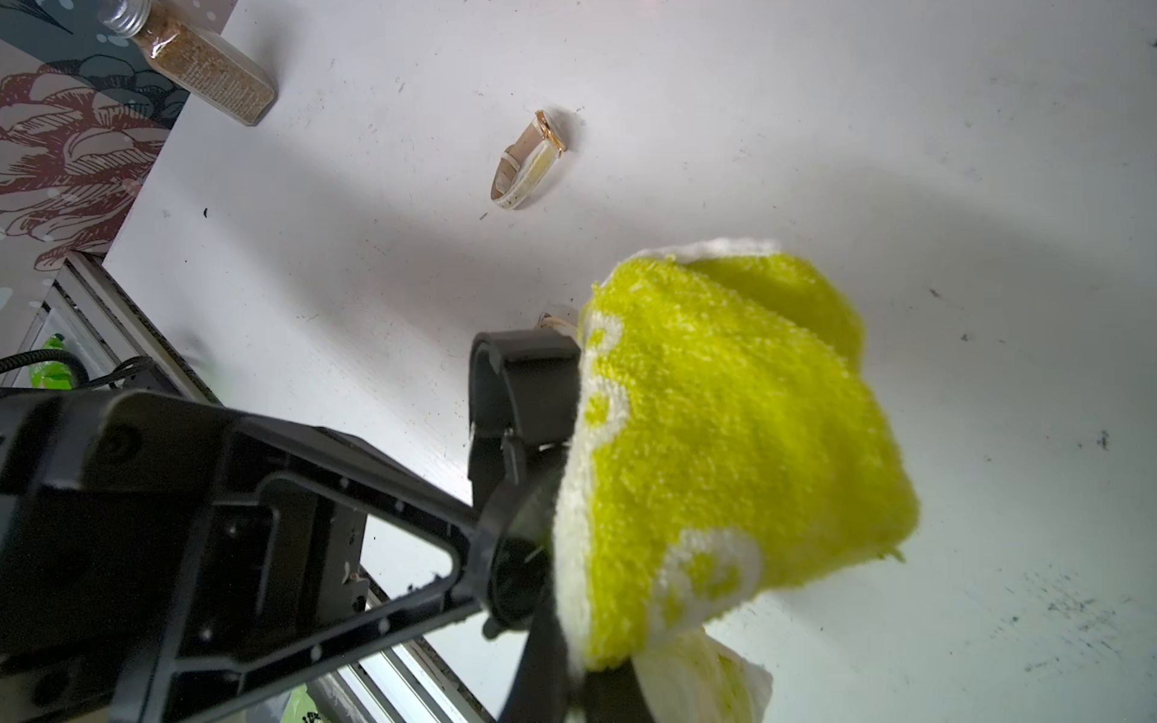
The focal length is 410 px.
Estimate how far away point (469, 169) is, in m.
0.351
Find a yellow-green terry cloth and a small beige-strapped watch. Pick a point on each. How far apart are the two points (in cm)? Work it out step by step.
Yellow-green terry cloth: at (672, 531), depth ≈ 7.4 cm
Small beige-strapped watch: at (528, 159), depth ≈ 30.9 cm
Difference across the image ≈ 17.8 cm
Depth difference = 30.9 − 7.4 = 23.5 cm
Straight-line distance = √(difference across the image² + depth difference²) = √(17.8² + 23.5²) = 29.5 cm
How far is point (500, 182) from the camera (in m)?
0.322
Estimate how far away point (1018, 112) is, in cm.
24.2
